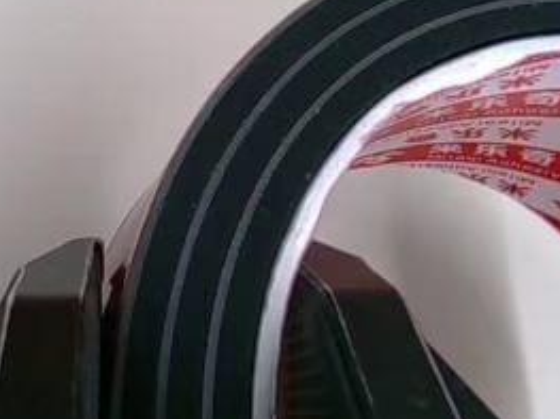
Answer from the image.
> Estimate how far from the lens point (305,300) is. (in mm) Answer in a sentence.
I'd estimate 80 mm.
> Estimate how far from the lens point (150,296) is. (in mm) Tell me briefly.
72 mm from the camera.
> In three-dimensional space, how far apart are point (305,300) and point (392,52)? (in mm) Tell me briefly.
Just about 26 mm.
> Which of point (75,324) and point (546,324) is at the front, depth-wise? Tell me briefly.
point (75,324)
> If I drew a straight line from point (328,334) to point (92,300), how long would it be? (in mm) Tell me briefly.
Straight line: 21 mm.
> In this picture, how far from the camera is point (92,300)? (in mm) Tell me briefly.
Somewhere near 74 mm.
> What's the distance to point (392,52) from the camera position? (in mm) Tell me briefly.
85 mm.
